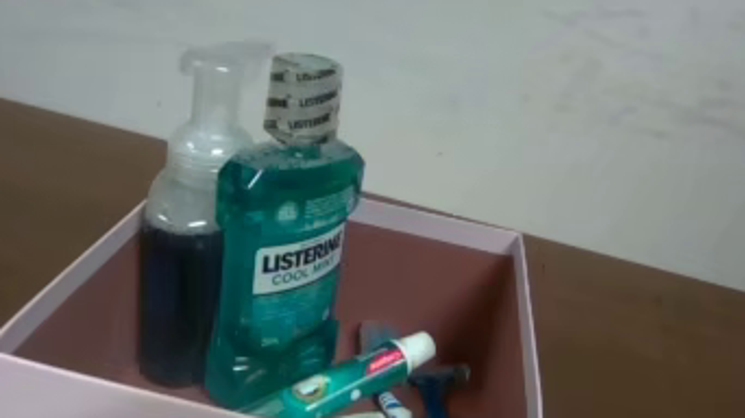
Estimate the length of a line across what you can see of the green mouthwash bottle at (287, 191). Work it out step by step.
Physical size ~ 16.8 cm
Endpoints: (258, 398), (307, 56)
Size in pixels = sqrt((307 - 258)**2 + (398 - 56)**2) = 345 px
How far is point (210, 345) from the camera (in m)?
0.354
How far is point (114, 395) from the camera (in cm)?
23.2
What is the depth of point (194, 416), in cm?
23.0
